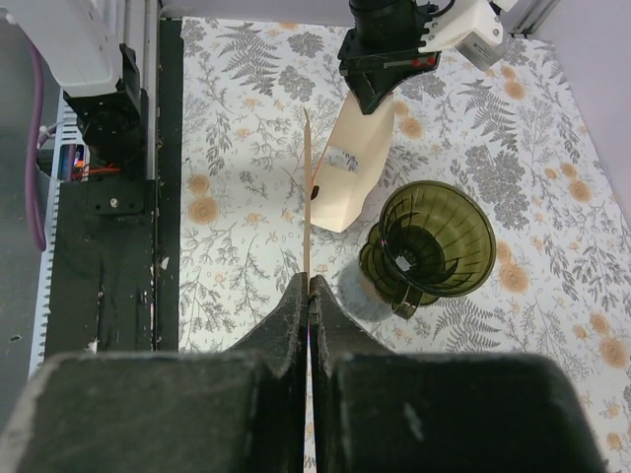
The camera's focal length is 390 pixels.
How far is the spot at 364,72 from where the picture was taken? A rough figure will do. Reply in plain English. The distance between the lens and the spot at 364,72 is 40 cm.
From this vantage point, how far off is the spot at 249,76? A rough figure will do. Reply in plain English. Relative to the camera, the spot at 249,76 sits at a depth of 61 cm.
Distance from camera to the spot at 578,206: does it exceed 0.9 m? no
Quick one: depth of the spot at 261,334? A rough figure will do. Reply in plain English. The distance from the camera to the spot at 261,334 is 9 cm.
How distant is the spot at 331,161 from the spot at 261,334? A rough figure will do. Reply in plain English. A string stretched from the spot at 261,334 to the spot at 331,161 would measure 51 cm.
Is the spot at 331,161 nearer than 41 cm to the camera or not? no
